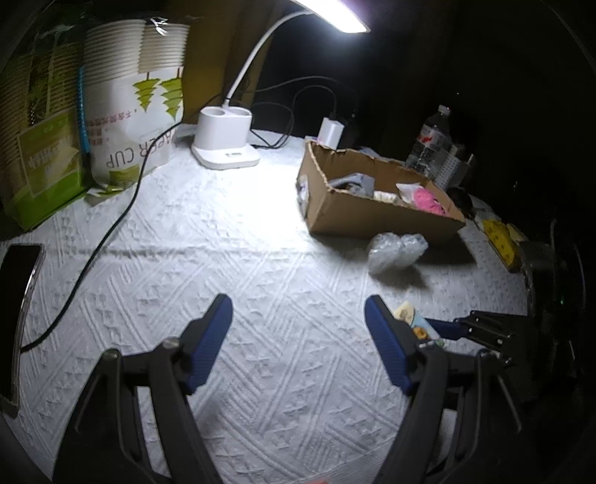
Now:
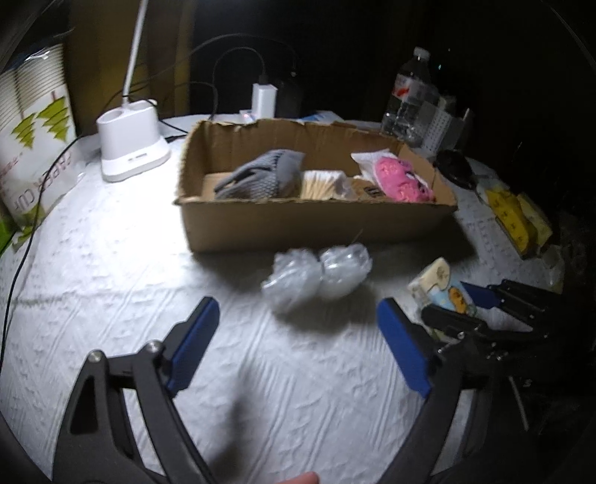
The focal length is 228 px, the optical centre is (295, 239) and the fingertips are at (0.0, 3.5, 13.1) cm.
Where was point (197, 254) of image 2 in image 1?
[313, 233]
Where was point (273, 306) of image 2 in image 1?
[371, 268]
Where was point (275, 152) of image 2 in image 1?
[359, 175]
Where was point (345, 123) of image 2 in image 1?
[395, 161]
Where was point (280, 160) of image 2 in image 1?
[363, 180]
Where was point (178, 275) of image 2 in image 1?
[304, 245]
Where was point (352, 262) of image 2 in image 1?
[417, 243]
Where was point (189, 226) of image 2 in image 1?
[326, 209]
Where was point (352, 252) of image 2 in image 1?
[416, 238]
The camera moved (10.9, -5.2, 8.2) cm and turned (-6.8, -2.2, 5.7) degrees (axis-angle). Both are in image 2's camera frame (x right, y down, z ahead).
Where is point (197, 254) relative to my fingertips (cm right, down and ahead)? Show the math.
Match in image 1: (313, 233)
Lens distortion: small
With the camera's turn undone = (313, 233) rotated by (6.8, 2.2, -5.7) degrees = (320, 203)
Disparity in x = 320 - 197 = 123 px
Pixels from centre = 320 - 295 = 25 px
Depth = (focal length * move right - pixels from centre * move ahead) / disparity = (228 * 10.9 - 25 * 8.2) / 123 = (2485.2 - 205) / 123 = 2280.2 / 123 = 18.5 cm
Right of the camera ≈ -8.5 cm
Down from the camera ≈ 1.2 cm
From the fingertips = (right, down, depth) - fingertips = (-8.5, 1.2, 18.5) - (0.0, 3.5, 13.1) = (-8.5, -2.3, 5.4) cm
Would the fingertips close on that exact spot? no
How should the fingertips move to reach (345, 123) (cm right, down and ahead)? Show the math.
Match in image 1: (395, 161)
Lens distortion: too large to triangulate
Depth ≈ 23.3 cm
Right of the camera ≈ 5.7 cm
Down from the camera ≈ -13.4 cm
From the fingertips = (right, down, depth) - fingertips = (5.7, -13.4, 23.3) - (0.0, 3.5, 13.1) = (5.7, -16.9, 10.2) cm
Would the fingertips close on that exact spot? no
